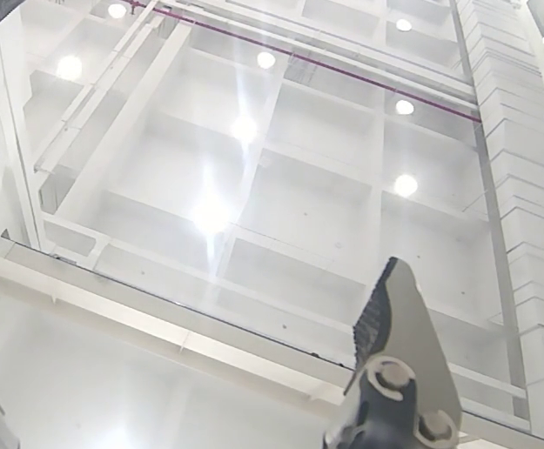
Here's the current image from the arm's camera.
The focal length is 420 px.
| pixel (x=424, y=110) z distance from camera | 507cm |
| pixel (x=374, y=74) depth estimate | 488cm |
| distance from camera to pixel (x=302, y=43) | 479cm |
| far object pixel (x=465, y=336) vs pixel (x=284, y=59) | pixel (x=284, y=59) |
| direct distance pixel (x=183, y=246)–pixel (x=374, y=74) | 304cm |
| distance camera to pixel (x=183, y=246) | 317cm |
| camera depth of pixel (x=237, y=441) | 289cm |
